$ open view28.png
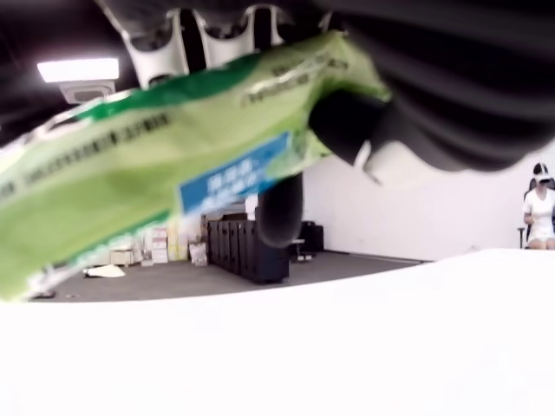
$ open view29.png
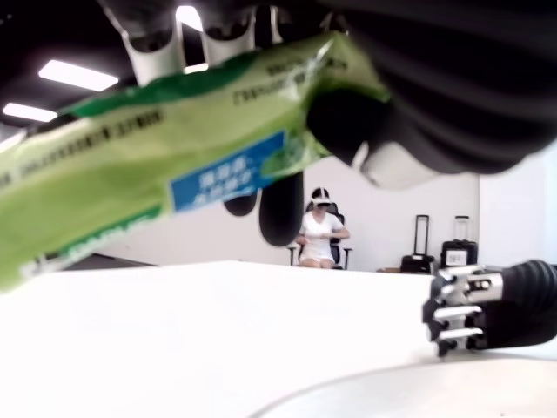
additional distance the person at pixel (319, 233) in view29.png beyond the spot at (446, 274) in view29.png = 290 cm.
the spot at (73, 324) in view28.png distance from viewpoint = 37 cm.
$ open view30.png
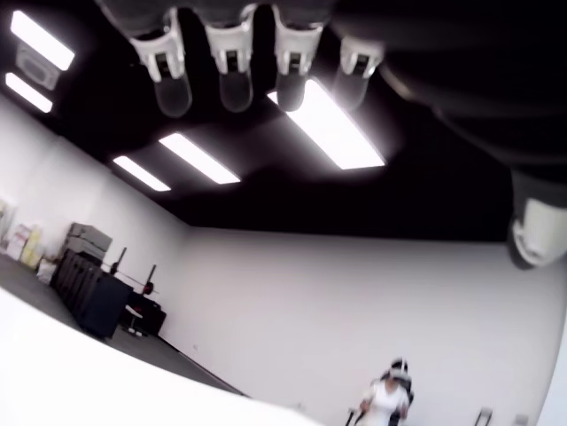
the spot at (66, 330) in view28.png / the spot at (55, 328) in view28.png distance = 2 cm.
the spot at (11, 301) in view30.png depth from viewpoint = 43 cm.
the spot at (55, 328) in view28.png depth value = 35 cm.
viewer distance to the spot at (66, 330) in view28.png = 35 cm.
